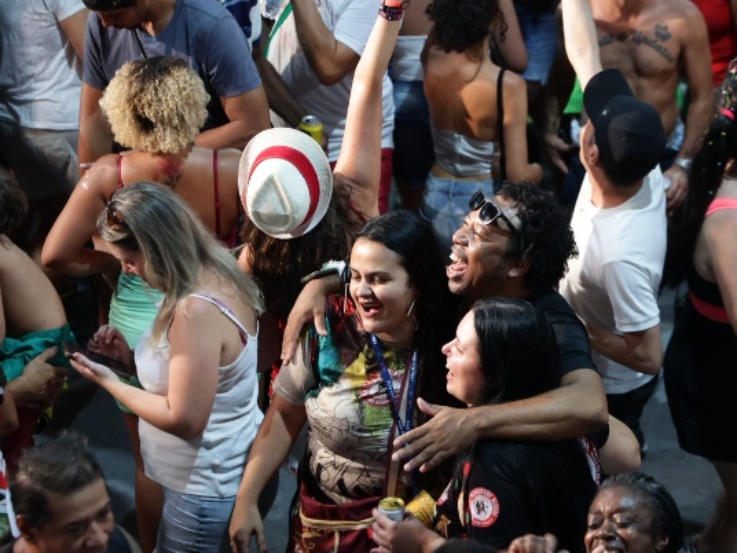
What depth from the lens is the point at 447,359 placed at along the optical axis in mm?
3137

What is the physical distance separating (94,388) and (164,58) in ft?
6.80

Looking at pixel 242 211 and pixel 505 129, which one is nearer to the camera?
pixel 242 211

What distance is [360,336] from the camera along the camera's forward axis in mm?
3412

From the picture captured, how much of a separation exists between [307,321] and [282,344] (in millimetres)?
372

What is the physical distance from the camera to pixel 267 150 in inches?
150

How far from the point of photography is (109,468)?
5160 millimetres

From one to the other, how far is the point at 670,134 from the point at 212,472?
298 centimetres

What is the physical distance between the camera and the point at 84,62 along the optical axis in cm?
484

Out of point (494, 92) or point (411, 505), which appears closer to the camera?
point (411, 505)

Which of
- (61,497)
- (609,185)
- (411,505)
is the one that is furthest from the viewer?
(609,185)

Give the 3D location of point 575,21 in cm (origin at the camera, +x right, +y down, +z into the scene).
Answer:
(76, -94, 452)

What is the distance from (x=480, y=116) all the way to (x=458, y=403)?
2219 mm

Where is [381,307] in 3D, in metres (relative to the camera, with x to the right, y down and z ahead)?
(0.03, 0.08, 3.28)

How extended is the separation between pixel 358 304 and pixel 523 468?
70 centimetres

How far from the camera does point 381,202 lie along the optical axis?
541cm

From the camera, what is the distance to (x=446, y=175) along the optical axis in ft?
18.2

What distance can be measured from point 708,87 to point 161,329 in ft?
10.1

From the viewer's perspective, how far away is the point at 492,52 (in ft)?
18.9

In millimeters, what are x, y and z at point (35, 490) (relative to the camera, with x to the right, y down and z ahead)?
(-718, 461, 2685)

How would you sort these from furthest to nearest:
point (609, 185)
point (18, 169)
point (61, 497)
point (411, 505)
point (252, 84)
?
point (18, 169)
point (252, 84)
point (609, 185)
point (411, 505)
point (61, 497)

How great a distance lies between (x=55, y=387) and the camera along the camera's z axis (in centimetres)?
403
